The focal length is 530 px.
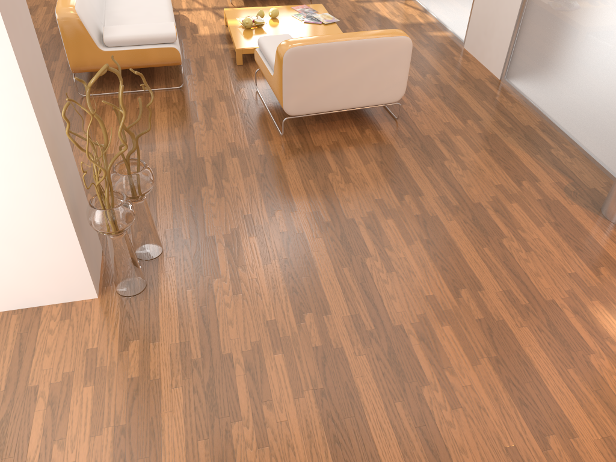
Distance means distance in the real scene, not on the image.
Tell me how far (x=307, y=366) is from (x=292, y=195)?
123 centimetres

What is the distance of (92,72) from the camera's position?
14.6 ft

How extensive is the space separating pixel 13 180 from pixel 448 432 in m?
1.97

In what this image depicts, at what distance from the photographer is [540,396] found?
2.24 m

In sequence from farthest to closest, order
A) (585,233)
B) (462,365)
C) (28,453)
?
1. (585,233)
2. (462,365)
3. (28,453)

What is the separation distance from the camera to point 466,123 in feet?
13.0

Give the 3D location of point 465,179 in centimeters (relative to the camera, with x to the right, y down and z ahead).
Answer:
(101, -33, 342)

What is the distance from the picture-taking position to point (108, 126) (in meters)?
3.80

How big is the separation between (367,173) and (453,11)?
2712 mm

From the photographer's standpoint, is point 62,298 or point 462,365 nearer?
point 462,365

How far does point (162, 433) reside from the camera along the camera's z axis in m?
2.07

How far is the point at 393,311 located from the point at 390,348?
0.73 feet

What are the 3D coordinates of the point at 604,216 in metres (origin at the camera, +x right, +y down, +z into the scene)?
(1.76, -0.09, 3.17)

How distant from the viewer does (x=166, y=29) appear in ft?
13.4

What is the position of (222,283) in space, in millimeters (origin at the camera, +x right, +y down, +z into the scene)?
(-430, 261, 2678)

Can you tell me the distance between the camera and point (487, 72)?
15.3 ft

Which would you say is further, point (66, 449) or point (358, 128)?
point (358, 128)

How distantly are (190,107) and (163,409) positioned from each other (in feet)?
8.31

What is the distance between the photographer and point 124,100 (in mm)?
4098

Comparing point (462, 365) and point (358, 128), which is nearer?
point (462, 365)

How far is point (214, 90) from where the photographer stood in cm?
426

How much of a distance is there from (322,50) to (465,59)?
204 cm

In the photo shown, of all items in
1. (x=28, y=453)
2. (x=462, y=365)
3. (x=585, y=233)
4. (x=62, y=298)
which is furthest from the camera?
(x=585, y=233)
